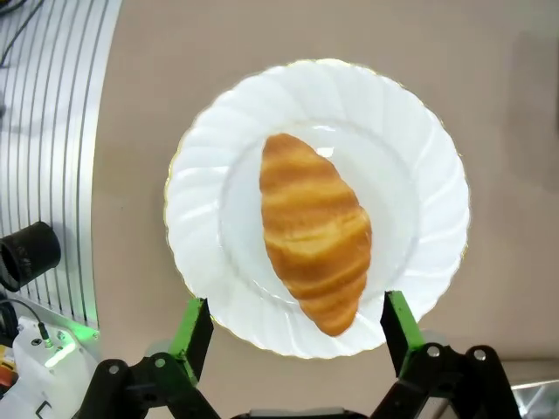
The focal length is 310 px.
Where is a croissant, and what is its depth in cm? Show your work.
Location: (314, 228)
Opposite edges: (265, 240), (371, 227)
Size in the image = sqrt((371 - 265)^2 + (240 - 227)^2) = 107 px
True size: about 6.8 cm
Distance = focal length * true size / size in the image = 310 * 6.8 / 107 = 19.7 cm
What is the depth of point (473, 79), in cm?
18.9
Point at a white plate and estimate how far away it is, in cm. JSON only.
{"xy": [411, 156], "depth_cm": 20.0}
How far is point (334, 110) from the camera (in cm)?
19.6
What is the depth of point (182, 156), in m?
0.21
